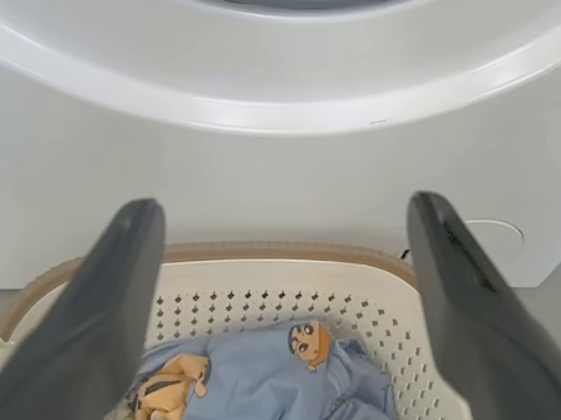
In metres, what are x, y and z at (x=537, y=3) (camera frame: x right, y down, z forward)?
(0.140, -0.111, 0.318)

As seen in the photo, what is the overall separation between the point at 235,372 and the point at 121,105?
0.600ft

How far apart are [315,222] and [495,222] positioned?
0.14 metres

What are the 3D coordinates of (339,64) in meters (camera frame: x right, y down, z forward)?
(0.034, -0.082, 0.345)

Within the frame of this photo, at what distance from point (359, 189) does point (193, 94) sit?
13.7 centimetres

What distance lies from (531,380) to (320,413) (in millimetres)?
339

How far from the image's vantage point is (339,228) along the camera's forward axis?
0.46 meters

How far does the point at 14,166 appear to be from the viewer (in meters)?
0.36

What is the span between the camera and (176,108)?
347 mm

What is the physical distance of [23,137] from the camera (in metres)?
0.34

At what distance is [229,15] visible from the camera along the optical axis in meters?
0.31

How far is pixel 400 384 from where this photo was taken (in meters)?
0.45

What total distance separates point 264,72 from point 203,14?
2.08 inches

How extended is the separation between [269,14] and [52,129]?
0.445 feet

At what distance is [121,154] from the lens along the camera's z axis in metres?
0.36

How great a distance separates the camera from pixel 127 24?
306 mm

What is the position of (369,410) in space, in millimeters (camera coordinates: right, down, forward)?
(59, 131, 429)

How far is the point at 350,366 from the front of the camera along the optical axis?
1.427ft
